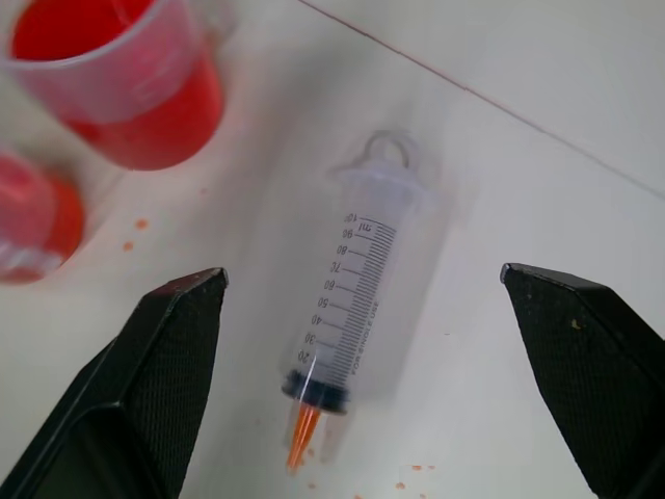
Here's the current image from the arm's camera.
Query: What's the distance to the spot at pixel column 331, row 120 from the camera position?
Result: Around 26.1 cm.
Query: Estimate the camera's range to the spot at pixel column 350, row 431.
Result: About 21.7 cm from the camera.
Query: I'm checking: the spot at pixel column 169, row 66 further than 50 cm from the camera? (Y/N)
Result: N
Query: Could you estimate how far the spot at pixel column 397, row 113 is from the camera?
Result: The camera is 26.7 cm from the spot at pixel column 397, row 113.
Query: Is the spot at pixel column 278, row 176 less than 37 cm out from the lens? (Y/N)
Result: Y
